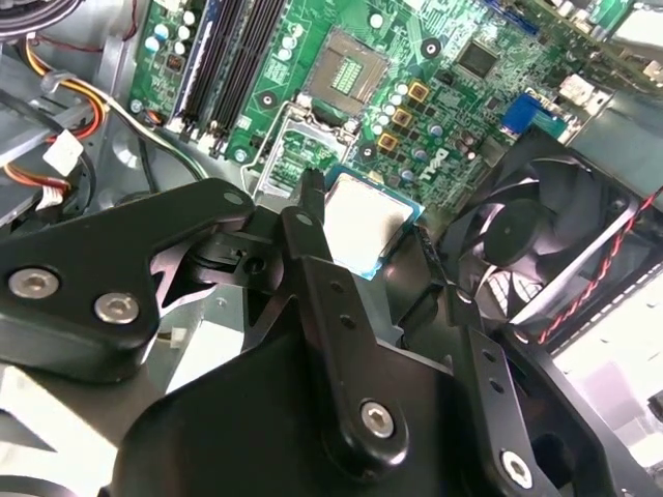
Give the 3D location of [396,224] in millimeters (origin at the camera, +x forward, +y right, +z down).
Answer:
(152, 24, -8)

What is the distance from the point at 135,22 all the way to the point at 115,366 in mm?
253

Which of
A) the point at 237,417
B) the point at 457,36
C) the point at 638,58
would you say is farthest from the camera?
the point at 457,36

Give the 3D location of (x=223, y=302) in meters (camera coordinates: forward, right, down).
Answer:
(0.193, -0.051, 0.027)

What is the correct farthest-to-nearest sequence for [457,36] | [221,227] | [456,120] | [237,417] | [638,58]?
1. [456,120]
2. [457,36]
3. [638,58]
4. [221,227]
5. [237,417]

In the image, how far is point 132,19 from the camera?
0.808 ft

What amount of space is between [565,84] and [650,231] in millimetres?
120

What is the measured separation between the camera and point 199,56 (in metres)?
0.230

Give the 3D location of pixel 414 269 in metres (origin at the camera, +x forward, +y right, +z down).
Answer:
(0.138, 0.028, 0.008)

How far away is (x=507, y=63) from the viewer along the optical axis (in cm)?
25.3

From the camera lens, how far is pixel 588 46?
0.611 feet

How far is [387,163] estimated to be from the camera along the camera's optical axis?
289 millimetres

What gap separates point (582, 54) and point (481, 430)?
22.4cm

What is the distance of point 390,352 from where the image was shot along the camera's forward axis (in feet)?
0.292

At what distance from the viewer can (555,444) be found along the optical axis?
0.093 m

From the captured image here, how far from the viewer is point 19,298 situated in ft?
0.190

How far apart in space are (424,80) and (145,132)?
0.183 m

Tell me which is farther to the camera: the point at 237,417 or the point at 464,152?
the point at 464,152

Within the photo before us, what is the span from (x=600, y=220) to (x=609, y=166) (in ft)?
0.211

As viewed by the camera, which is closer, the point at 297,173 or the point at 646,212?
the point at 646,212

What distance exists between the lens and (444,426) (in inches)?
3.05
